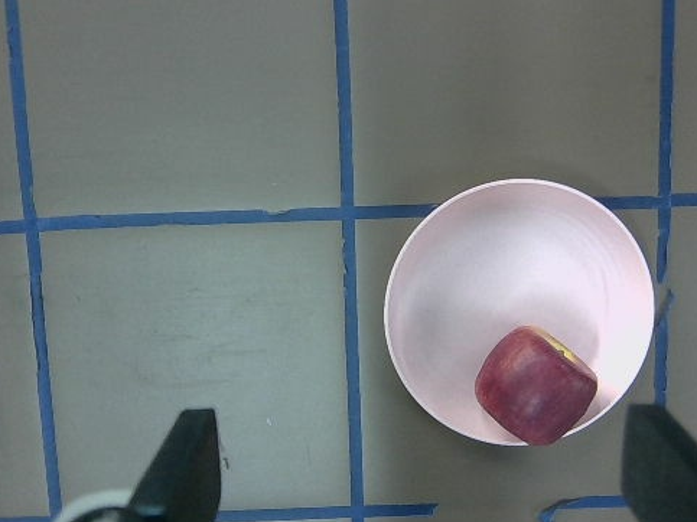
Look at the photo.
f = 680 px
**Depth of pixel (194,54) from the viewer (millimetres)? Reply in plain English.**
From the viewpoint of this photo, pixel (194,54) is 495 millimetres away.

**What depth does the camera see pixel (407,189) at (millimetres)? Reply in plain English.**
The estimated depth of pixel (407,189) from the camera is 502 millimetres.

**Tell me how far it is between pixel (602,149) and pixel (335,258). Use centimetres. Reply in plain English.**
The 3D distance between pixel (602,149) and pixel (335,258) comes to 21.5 centimetres.

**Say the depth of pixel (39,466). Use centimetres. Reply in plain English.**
Pixel (39,466) has a depth from the camera of 53.3 centimetres.

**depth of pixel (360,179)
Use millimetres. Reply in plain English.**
Measured from the camera, pixel (360,179) is 502 millimetres away.

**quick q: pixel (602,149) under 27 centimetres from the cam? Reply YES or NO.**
NO

